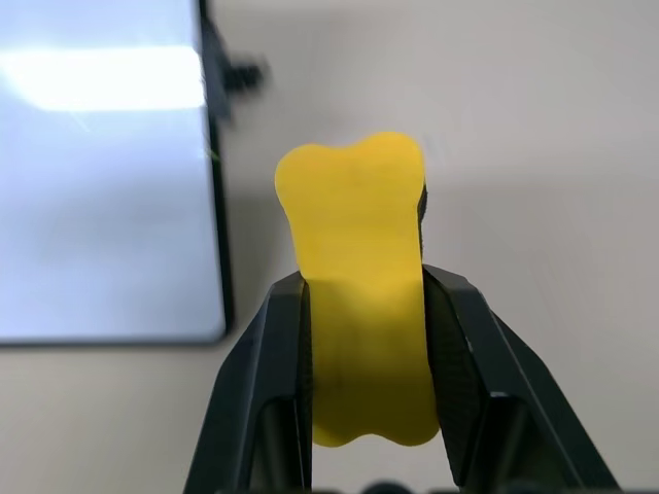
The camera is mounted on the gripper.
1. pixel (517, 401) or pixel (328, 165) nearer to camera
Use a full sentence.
Of pixel (517, 401) and pixel (328, 165), the shallower in depth is pixel (517, 401).
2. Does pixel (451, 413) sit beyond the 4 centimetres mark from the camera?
yes
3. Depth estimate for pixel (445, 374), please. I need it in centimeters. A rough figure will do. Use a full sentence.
Looking through the camera, pixel (445, 374) is about 8 centimetres away.
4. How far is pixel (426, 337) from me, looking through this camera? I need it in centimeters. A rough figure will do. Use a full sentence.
The scene depth at pixel (426, 337) is 9 centimetres.
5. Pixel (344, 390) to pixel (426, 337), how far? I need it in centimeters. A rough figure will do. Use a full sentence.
The 3D distance between pixel (344, 390) and pixel (426, 337) comes to 2 centimetres.
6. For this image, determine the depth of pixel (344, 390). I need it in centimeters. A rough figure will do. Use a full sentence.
In this image, the depth of pixel (344, 390) is roughly 9 centimetres.
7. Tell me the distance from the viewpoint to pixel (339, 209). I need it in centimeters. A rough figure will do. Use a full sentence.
Relative to the camera, pixel (339, 209) sits at a depth of 9 centimetres.
